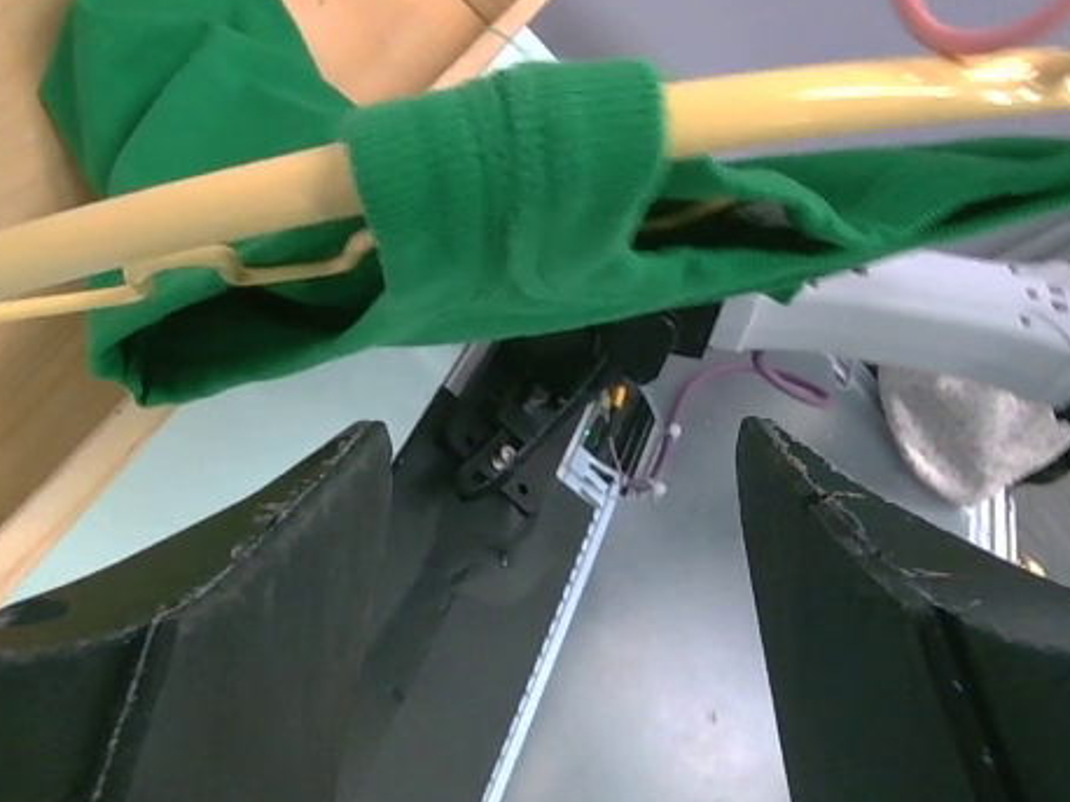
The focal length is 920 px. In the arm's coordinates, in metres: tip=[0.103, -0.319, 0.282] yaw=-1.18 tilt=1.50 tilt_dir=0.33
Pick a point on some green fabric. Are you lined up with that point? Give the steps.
Green fabric: at (512, 183)
Where the gripper would land if it went straight down: (66, 711)
Gap right in the image ≈ -0.024 m, after correcting for the viewing angle (in raw pixels, the point is right of the landing spot)
Gap up in the image ≈ 0.031 m
Image right, in the arm's axes = (cos(yaw), sin(yaw)) = (cos(-1.18), sin(-1.18)) = (0.381, -0.925)
Image up, in the arm's axes = (-sin(yaw), cos(yaw)) = (0.925, 0.381)
Move = gap right × image right + gap up × image up = -0.024 × (0.381, -0.925) + 0.031 × (0.925, 0.381) = (0.020, 0.034) m
Goal = tip + move = (0.103, -0.319) + (0.020, 0.034) = (0.123, -0.285) m
Length of the move = √(0.020² + 0.034²) = 0.039 m
Lined up (within 0.02 m)? 0.039 ≥ 0.02, so no
